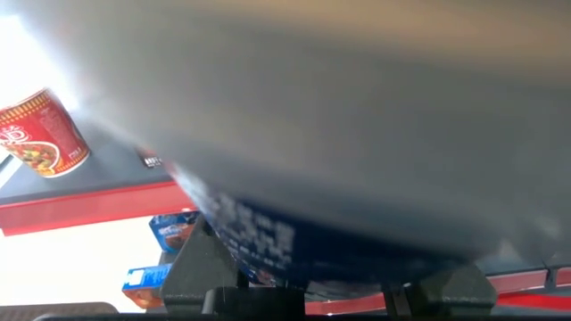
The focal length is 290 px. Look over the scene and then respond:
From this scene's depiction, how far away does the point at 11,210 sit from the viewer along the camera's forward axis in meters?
0.335

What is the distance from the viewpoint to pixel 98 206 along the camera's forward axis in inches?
13.34

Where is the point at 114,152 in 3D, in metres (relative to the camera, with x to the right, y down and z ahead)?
(-0.220, -0.017, 0.371)

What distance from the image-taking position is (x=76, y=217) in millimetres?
344

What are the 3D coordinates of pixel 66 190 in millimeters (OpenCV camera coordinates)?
(-256, 29, 336)

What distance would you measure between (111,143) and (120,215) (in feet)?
0.330

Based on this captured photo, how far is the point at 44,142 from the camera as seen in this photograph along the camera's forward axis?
1.052 feet

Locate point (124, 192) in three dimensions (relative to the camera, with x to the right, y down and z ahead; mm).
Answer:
(-186, 30, 333)

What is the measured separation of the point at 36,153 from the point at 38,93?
69 mm

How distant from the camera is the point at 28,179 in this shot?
35.2 cm

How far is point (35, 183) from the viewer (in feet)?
1.137

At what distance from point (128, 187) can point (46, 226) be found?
4.55 inches

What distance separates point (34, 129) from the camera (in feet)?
1.011

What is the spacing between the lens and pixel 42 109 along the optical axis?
30.8 centimetres

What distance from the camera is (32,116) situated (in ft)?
0.994
